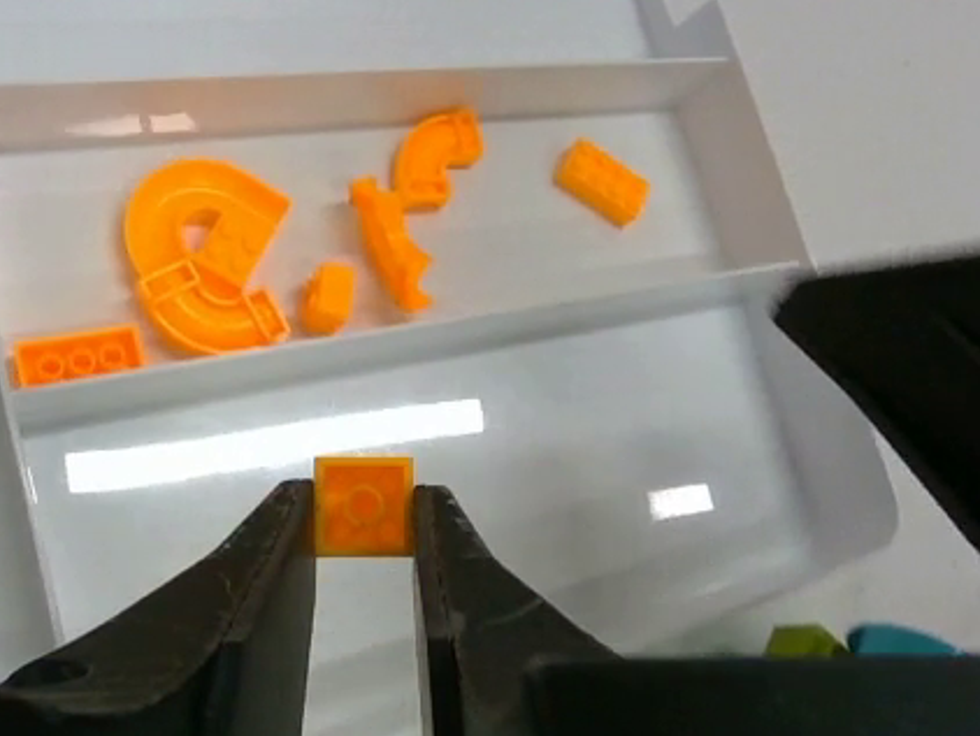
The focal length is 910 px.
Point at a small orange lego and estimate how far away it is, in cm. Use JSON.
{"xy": [363, 507], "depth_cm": 14.6}
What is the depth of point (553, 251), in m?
0.316
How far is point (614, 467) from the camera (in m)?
0.304
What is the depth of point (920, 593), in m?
0.345
